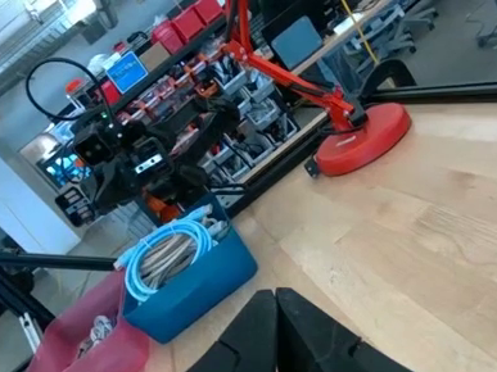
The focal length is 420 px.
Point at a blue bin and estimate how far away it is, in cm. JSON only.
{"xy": [225, 268], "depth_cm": 52.3}
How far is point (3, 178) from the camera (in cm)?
489.4
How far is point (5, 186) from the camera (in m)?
4.916
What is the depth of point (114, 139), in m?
0.596
